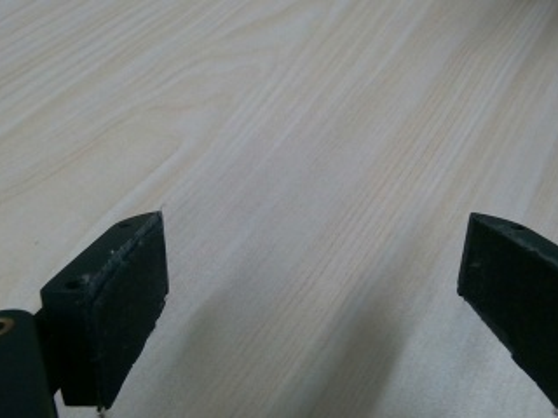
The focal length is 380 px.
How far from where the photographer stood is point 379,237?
135 mm

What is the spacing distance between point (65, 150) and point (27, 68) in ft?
0.18

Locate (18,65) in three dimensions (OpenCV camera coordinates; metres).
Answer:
(-0.118, -0.065, 0.171)

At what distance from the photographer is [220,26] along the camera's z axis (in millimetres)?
187

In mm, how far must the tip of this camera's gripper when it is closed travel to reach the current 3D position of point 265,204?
32

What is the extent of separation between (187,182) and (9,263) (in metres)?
0.07

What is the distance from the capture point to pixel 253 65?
175 mm

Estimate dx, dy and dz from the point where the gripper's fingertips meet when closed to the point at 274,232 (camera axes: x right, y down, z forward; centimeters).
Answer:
(-1.2, 0.1, 2.2)

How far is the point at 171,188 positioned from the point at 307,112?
0.215 ft

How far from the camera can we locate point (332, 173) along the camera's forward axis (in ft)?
0.48

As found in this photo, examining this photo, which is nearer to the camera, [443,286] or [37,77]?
[443,286]

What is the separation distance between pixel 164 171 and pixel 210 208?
0.080ft

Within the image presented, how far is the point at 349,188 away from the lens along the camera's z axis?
5.70 inches

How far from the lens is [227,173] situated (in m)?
0.15

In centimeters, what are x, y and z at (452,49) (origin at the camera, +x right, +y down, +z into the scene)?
(8.5, -7.8, 18.4)

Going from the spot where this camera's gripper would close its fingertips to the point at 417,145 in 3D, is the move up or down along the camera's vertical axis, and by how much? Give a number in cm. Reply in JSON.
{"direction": "up", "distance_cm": 3.4}

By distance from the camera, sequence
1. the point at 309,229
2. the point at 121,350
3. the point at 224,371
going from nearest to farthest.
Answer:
1. the point at 121,350
2. the point at 224,371
3. the point at 309,229

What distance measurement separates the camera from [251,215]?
13.8 centimetres

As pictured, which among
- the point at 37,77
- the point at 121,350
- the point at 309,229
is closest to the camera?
the point at 121,350

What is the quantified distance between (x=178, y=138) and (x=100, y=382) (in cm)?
10.6

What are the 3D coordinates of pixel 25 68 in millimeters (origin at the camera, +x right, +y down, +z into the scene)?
(-114, -63, 170)

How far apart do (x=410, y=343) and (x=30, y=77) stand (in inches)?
7.43

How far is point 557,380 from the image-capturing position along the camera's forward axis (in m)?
0.07

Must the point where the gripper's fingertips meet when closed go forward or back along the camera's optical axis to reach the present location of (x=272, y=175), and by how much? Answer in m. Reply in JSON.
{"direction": "forward", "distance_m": 0.033}

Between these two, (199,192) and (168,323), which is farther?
(199,192)

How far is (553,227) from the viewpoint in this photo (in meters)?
0.14

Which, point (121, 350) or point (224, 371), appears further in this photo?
point (224, 371)
